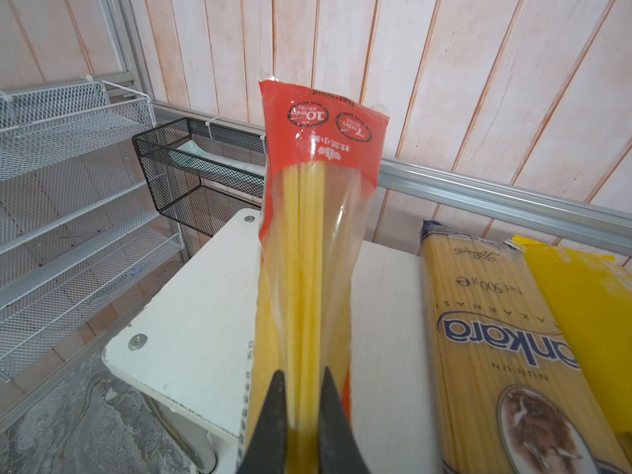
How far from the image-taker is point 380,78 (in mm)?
351

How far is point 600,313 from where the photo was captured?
0.669ft

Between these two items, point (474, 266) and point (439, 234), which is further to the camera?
point (439, 234)

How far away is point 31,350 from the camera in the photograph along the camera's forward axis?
0.356 metres

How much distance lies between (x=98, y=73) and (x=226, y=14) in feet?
0.850

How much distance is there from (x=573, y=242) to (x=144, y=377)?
46.9 centimetres

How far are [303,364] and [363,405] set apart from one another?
125mm

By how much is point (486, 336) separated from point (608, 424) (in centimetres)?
6.0

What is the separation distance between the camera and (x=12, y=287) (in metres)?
0.398

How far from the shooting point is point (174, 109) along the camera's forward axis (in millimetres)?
473

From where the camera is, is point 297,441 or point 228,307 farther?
point 228,307

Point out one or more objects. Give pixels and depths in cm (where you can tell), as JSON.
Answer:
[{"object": "beige-and-navy bag", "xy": [488, 328], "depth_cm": 19.0}, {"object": "red-ended bag", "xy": [319, 164]}]

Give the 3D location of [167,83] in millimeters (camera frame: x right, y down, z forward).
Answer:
(-287, -275, 483)

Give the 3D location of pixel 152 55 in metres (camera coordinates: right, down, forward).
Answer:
(-0.303, -0.315, 0.461)

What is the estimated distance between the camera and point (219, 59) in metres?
0.420

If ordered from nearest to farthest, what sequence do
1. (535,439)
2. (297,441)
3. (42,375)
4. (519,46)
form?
(297,441)
(535,439)
(519,46)
(42,375)

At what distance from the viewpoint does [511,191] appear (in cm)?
33.9

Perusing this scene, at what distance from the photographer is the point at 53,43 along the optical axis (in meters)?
0.373
